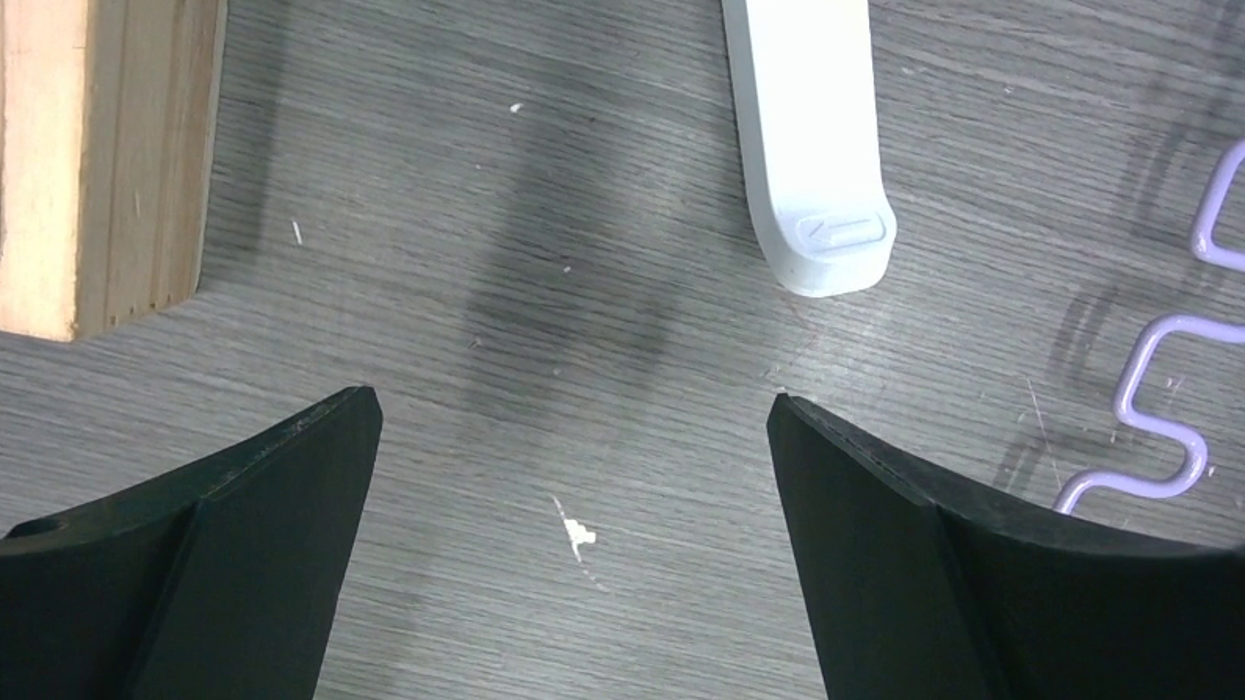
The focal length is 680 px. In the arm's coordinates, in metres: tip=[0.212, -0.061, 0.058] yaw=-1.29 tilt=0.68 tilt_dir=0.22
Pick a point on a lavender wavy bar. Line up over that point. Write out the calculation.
Lavender wavy bar: pixel (1145, 487)
Where the gripper would land: (564, 358)
Offset right in the picture ≈ 0.163 m
Offset up in the picture ≈ -0.034 m
Picture right, in the arm's axes = (cos(yaw), sin(yaw)) = (cos(-1.29), sin(-1.29)) = (0.277, -0.961)
Picture up, in the arm's axes = (-sin(yaw), cos(yaw)) = (0.961, 0.277)
Move = offset right · picture right + offset up · picture up = 0.163 · (0.277, -0.961) + (-0.034) · (0.961, 0.277) = (0.012, -0.166) m
Target = tip + move = (0.212, -0.061) + (0.012, -0.166) = (0.224, -0.227) m
Distance to move = √(0.012² + (-0.166)²) = 0.166 m
Lined up before moving (within 0.02 m)? 0.166 ≥ 0.02, so no
